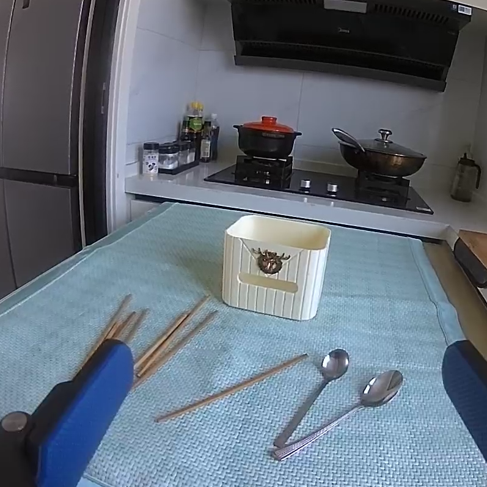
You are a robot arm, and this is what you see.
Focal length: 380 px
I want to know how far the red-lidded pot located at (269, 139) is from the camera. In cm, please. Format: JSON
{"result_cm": 130.2}
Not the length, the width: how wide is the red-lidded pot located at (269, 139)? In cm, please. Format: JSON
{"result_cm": 20.4}
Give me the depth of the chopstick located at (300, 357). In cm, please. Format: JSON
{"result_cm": 51.0}
